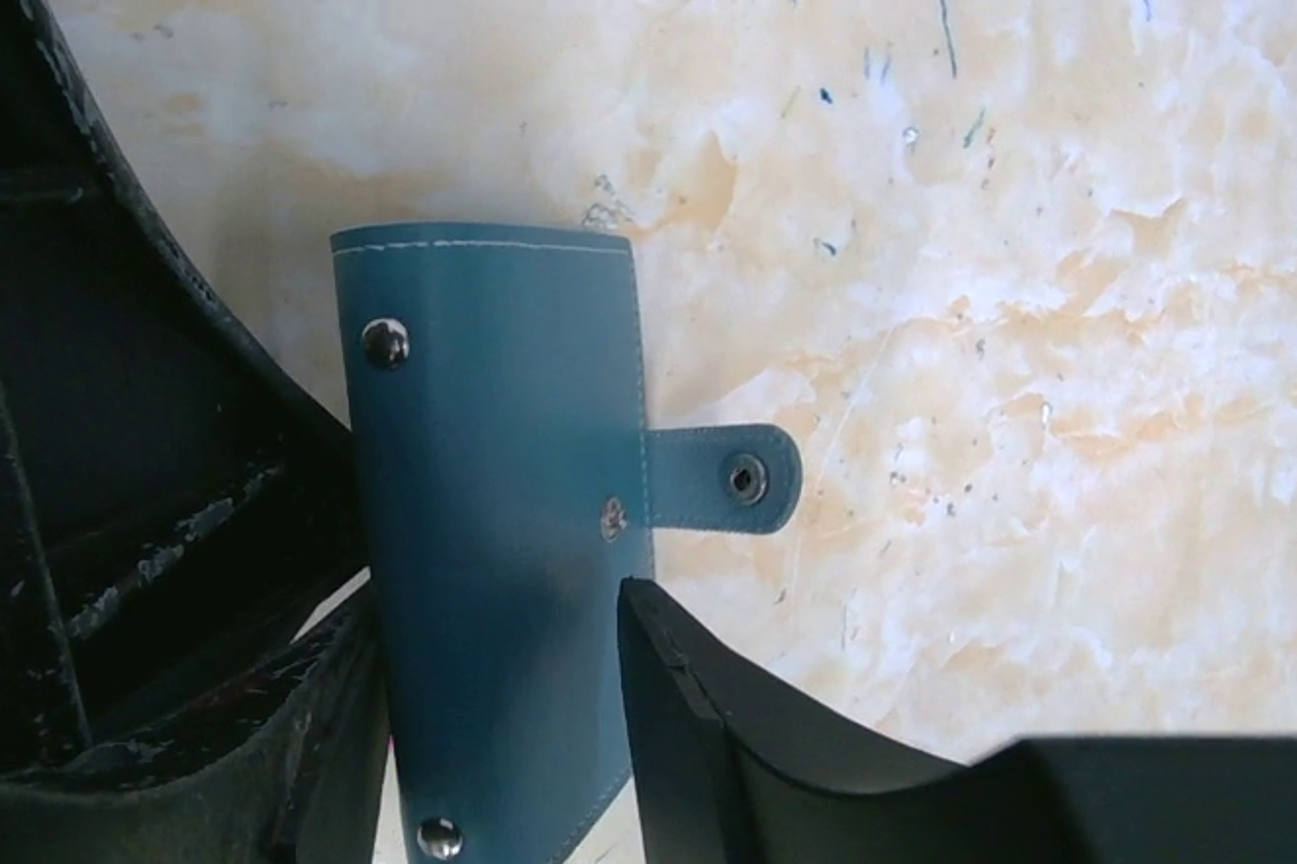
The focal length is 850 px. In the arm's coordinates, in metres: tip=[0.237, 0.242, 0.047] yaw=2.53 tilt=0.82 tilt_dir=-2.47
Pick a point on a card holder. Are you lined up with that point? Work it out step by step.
Card holder: pixel (520, 475)
Where the gripper would land, going straight down: (513, 592)
Offset right in the image ≈ -0.003 m
Offset up in the image ≈ 0.022 m
Image right, in the arm's axes = (cos(yaw), sin(yaw)) = (cos(2.53), sin(2.53)) = (-0.819, 0.574)
Image up, in the arm's axes = (-sin(yaw), cos(yaw)) = (-0.574, -0.819)
Move = offset right × image right + offset up × image up = -0.003 × (-0.819, 0.574) + 0.022 × (-0.574, -0.819) = (-0.010, -0.020) m
New position = tip + move = (0.237, 0.242) + (-0.010, -0.020) = (0.227, 0.222) m
Distance to move = √((-0.010)² + (-0.020)²) = 0.022 m
Lined up (within 0.02 m)? 0.022 ≥ 0.02, so no
